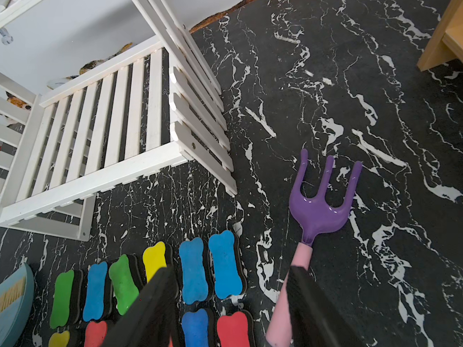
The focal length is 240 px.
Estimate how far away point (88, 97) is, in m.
0.380
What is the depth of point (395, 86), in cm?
33.4
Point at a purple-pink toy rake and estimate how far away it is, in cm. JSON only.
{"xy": [321, 218], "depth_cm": 28.9}
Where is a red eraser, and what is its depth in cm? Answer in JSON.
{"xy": [233, 326], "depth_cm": 26.8}
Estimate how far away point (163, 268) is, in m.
0.087
